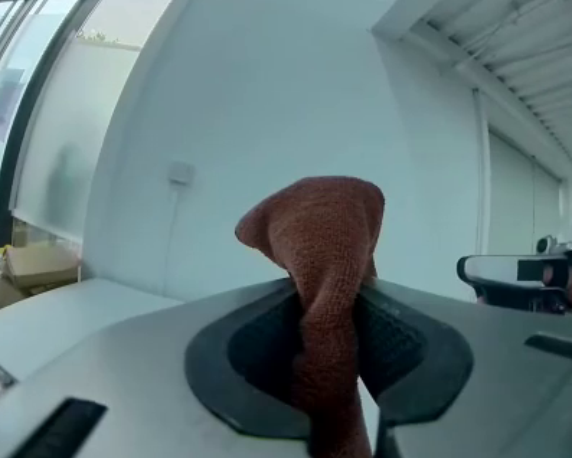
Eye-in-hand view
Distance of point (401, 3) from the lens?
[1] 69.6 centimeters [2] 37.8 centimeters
1
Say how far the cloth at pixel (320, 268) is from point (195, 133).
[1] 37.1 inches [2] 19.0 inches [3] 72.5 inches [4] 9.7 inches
1
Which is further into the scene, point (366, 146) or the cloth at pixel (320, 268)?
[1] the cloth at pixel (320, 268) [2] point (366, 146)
2
